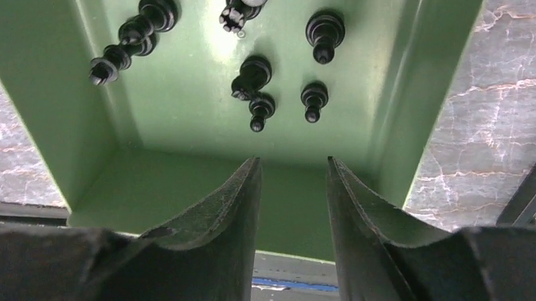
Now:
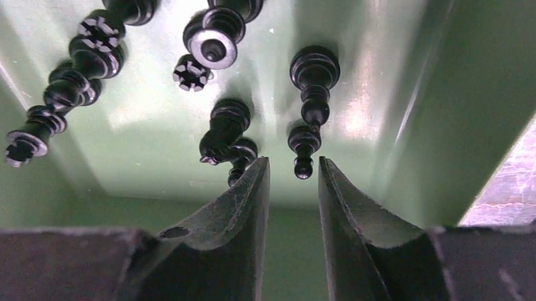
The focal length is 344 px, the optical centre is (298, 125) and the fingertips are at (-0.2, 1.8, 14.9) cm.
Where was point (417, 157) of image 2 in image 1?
[407, 120]
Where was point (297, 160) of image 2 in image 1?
[307, 108]
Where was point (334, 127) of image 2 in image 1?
[338, 85]
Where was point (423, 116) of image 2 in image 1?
[411, 81]
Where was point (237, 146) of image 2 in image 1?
[260, 96]
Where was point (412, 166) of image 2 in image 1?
[403, 130]
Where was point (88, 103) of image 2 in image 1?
[145, 54]
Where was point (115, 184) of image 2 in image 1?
[152, 137]
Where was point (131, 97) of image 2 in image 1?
[178, 53]
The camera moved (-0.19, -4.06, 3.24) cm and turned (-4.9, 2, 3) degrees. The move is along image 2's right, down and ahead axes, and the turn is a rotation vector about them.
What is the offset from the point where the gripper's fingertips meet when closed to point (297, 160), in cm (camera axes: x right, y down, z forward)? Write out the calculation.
Same point in image 1: (307, 108)
Lens distortion: small
Corrected for the turn = (307, 108) rotated by (4.9, -2, -3) degrees = (293, 78)
Disparity in y = 78 − 160 = -82 px
Pixels from centre = 78 − 125 = -47 px
Depth = (focal length × move down − pixels from centre × move ahead) ÷ disparity = (344 × (-4.06) − (-47) × 3.24) ÷ (-82) = (-1396.64 − (-152.28)) ÷ (-82) = -1244.36 ÷ (-82) = 15.2 cm
Right of the camera = (x − centre x) × depth ÷ focal length = (297 − 298) × 15.2 ÷ 344 = 0.0 cm
Down from the camera = (y − centre y) × depth ÷ focal length = (160 − 125) × 15.2 ÷ 344 = 1.5 cm
Offset = (right, down, depth) − fingertips = (0.0, 1.5, 15.2) − (-0.2, 1.8, 14.9) = (0.2, -0.3, 0.3) cm
Between the fingers? yes
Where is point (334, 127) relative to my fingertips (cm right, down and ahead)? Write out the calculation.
Same point in image 1: (338, 85)
Lens distortion: small
Corrected for the turn = (338, 85) rotated by (4.9, -2, -3) degrees = (323, 53)
Disparity in y = 53 − 127 = -74 px
Pixels from centre = 53 − 125 = -72 px
Depth = (focal length × move down − pixels from centre × move ahead) ÷ disparity = (344 × (-4.06) − (-72) × 3.24) ÷ (-74) = (-1396.64 − (-233.28)) ÷ (-74) = -1163.36 ÷ (-74) = 15.7 cm
Right of the camera = (x − centre x) × depth ÷ focal length = (334 − 298) × 15.7 ÷ 344 = 1.6 cm
Down from the camera = (y − centre y) × depth ÷ focal length = (127 − 125) × 15.7 ÷ 344 = 0.1 cm
Offset = (right, down, depth) − fingertips = (1.6, 0.1, 15.7) − (-0.2, 1.8, 14.9) = (1.8, -1.7, 0.8) cm
Between the fingers? no
